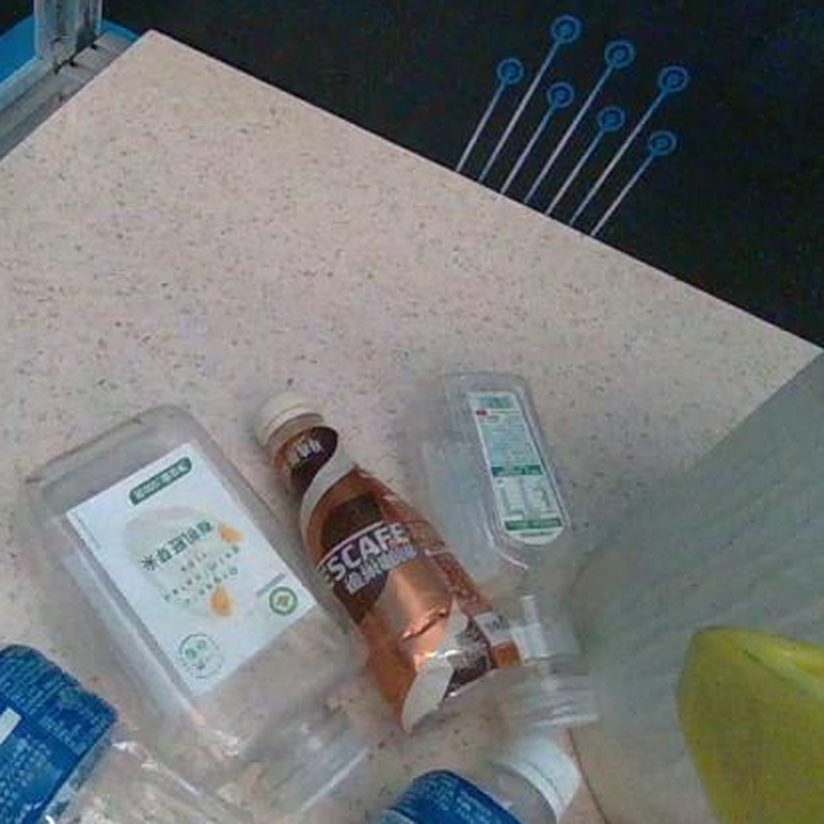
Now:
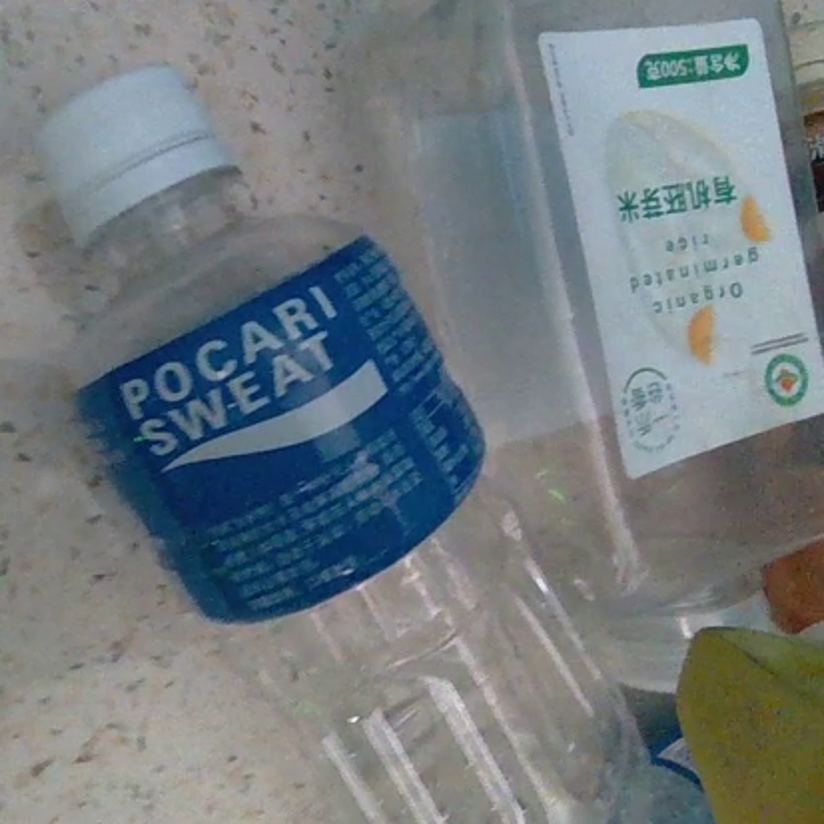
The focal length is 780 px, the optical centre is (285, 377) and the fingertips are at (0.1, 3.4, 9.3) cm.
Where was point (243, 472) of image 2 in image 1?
out of view
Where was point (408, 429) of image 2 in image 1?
[38, 730]
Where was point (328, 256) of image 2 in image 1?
out of view
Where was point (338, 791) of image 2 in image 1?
out of view
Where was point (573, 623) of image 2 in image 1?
[192, 783]
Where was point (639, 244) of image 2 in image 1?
[163, 577]
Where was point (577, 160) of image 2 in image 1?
[108, 557]
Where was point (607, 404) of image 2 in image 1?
[170, 665]
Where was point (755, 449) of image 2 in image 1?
[278, 644]
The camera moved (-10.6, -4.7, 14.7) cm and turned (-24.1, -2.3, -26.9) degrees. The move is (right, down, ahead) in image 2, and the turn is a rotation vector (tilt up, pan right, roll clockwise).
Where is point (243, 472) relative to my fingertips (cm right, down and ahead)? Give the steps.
Match in image 1: out of view, so can't triangulate
Depth by eye ≈ 11.5 cm
Right of the camera = (x − centre x) × depth ÷ focal length = (243 − 285) × 11.5 ÷ 780 = -0.6 cm
Down from the camera = (y − centre y) × depth ÷ focal length = (472 − 377) × 11.5 ÷ 780 = 1.4 cm
Offset = (right, down, depth) − fingertips = (-0.6, 1.4, 11.5) − (0.1, 3.4, 9.3) = (-0.7, -2.0, 2.2) cm
Between the fingers? no
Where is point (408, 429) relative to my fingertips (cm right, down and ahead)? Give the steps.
Match in image 1: (38, 730)
Lens distortion: small
Without the rotation = (38, 730) rotated by (24.1, 2.3, 26.9) degrees = (36, 261)
Shift in x = 36 − 408 = -372 px
Pixels from centre = 36 − 285 = -249 px
Depth = (focal length × move right − pixels from centre × move ahead) ÷ shift = (780 × (-10.6) − (-249) × 14.7) ÷ (-372) = (-8268 − (-3660.3)) ÷ (-372) = -4607.7 ÷ (-372) = 12.4 cm
Right of the camera = (x − centre x) × depth ÷ focal length = (408 − 285) × 12.4 ÷ 780 = 2.0 cm
Down from the camera = (y − centre y) × depth ÷ focal length = (429 − 377) × 12.4 ÷ 780 = 0.8 cm
Offset = (right, down, depth) − fingertips = (2.0, 0.8, 12.4) − (0.1, 3.4, 9.3) = (1.9, -2.6, 3.1) cm
Between the fingers? no
